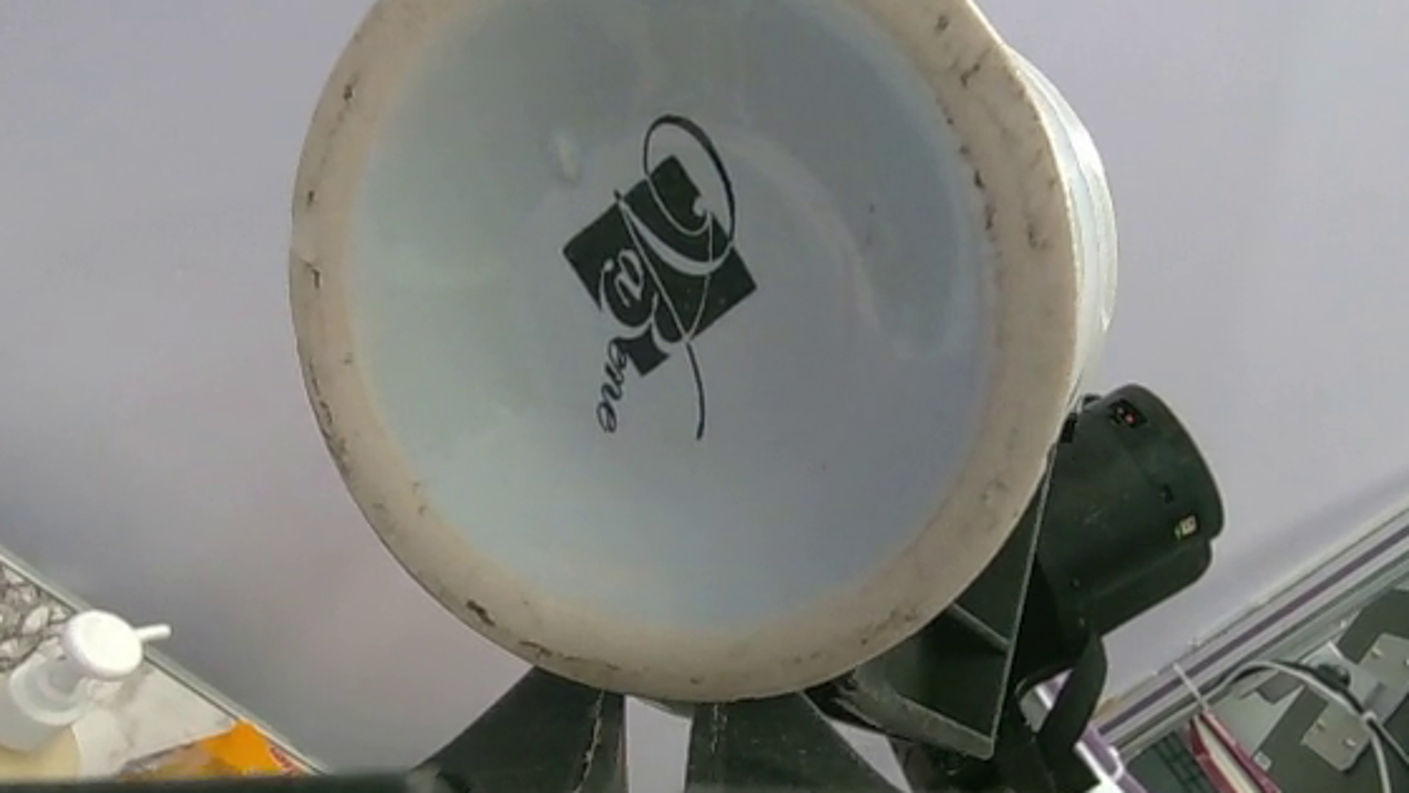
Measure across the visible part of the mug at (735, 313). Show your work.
Real size ≈ 6.6 cm
Opposite edges: (345, 53), (1026, 507)
Size in the image = sqrt((1026 - 345)^2 + (507 - 53)^2) = 818 px
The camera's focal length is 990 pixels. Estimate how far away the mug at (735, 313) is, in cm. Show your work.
Distance = focal length * real size / size in the image = 990 * 6.6 / 818 = 8.0 cm
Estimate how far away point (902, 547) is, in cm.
8.2
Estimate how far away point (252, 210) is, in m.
0.567
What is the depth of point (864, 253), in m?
0.080
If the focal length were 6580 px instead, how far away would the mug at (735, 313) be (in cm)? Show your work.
Distance = focal length * real size / size in the image = 6580 * 6.6 / 818 = 53.1 cm
